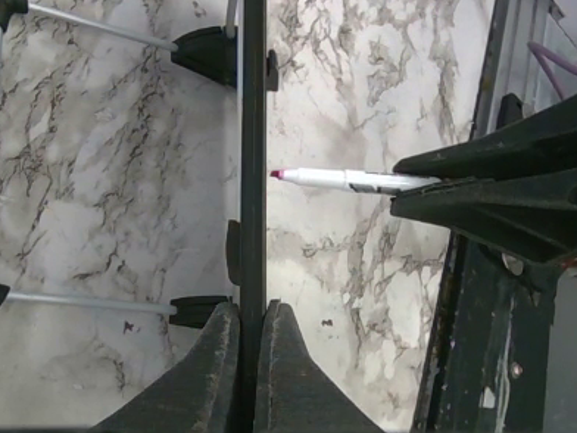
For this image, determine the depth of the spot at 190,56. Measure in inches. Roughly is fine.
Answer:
15 in.
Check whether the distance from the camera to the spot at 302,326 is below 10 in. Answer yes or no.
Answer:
No.
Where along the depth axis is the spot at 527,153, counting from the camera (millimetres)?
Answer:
The spot at 527,153 sits about 268 mm away.
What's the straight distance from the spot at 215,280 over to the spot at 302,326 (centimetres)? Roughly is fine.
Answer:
~6 cm
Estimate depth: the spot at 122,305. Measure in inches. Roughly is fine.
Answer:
Maybe 12 in.
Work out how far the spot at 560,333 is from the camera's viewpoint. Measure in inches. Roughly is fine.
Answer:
About 23 in.
